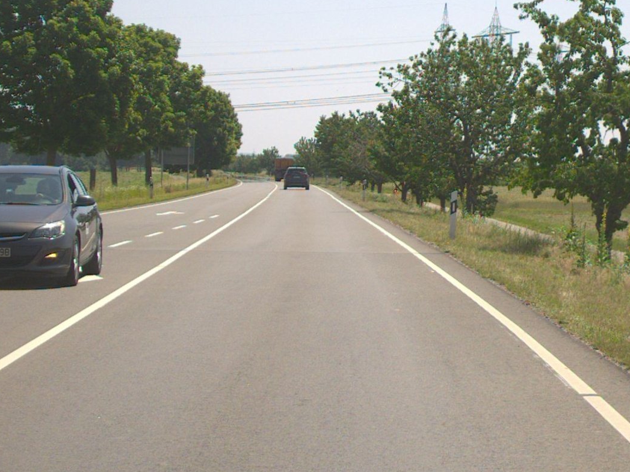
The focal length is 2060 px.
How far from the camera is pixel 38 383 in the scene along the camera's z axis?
14.3 m

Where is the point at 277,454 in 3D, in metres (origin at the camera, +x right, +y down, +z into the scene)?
(-0.19, 1.14, 10.86)

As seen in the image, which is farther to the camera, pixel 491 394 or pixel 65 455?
pixel 491 394

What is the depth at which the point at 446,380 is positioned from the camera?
1466 cm

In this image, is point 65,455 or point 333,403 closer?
point 65,455

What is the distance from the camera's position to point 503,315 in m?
20.9

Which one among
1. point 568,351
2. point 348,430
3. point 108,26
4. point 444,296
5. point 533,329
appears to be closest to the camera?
point 348,430

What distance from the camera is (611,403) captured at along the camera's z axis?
13321 mm

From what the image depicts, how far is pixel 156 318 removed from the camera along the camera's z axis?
2033 centimetres

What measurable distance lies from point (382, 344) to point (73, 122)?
62.1 meters

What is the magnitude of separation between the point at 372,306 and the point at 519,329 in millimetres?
3065

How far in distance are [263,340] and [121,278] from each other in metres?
9.57

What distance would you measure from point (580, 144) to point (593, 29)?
7.46 feet

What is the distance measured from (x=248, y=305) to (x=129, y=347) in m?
5.13

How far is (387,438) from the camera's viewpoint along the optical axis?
37.9 ft

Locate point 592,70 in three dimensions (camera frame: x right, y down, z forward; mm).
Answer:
(5509, -3263, 40774)

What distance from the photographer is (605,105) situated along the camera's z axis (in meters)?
41.5

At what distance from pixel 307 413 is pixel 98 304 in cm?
946

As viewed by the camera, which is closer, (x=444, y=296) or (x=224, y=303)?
(x=224, y=303)

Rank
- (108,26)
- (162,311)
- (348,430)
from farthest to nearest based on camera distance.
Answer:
1. (108,26)
2. (162,311)
3. (348,430)

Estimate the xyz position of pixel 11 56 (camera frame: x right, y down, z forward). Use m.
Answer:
(-11.22, -6.59, 76.59)

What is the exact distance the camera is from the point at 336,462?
34.8 feet

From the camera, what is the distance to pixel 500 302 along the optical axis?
22.9 meters
